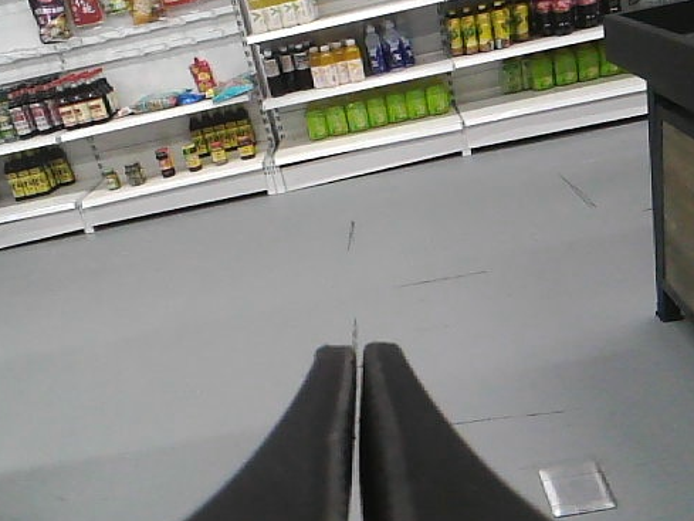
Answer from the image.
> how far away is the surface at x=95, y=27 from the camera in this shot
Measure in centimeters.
335.4 cm
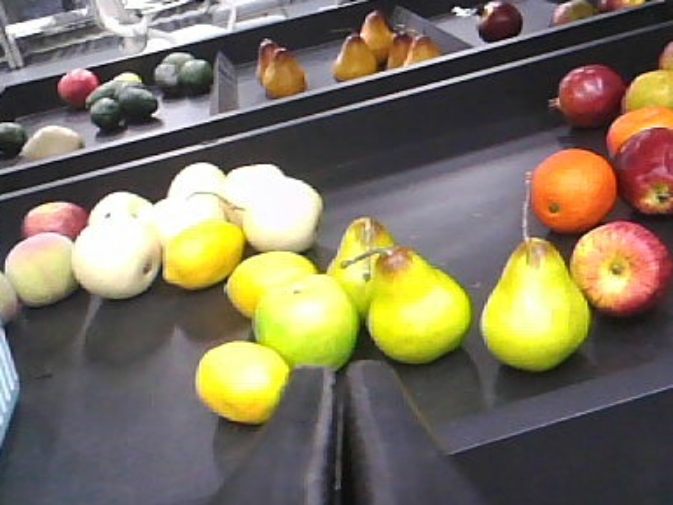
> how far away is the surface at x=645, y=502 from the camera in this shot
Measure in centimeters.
47.0 cm
